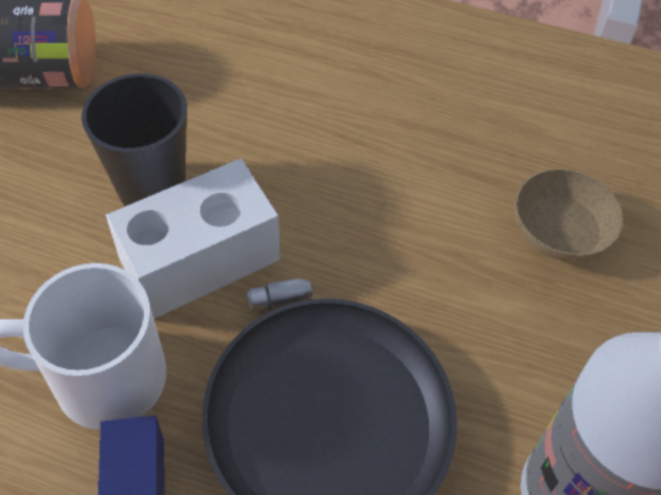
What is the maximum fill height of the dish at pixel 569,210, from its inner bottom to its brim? 2.0 centimeters
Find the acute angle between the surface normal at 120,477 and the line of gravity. 0 deg
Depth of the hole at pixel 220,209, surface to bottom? 1.4 centimeters
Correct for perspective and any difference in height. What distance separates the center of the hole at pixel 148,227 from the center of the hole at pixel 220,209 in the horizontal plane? 4.8 centimeters
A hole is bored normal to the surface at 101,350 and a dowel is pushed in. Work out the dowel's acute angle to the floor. 90 deg
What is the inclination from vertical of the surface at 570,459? 0 deg
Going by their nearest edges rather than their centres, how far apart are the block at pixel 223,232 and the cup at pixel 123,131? 1.4 centimeters
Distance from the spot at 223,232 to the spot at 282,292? 5.7 centimeters
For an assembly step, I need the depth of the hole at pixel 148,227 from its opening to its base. 2.4 centimeters
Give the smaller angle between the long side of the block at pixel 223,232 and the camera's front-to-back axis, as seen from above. 57 deg
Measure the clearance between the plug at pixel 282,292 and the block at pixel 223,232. 1.6 centimeters
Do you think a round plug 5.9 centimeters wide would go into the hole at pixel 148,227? Nope
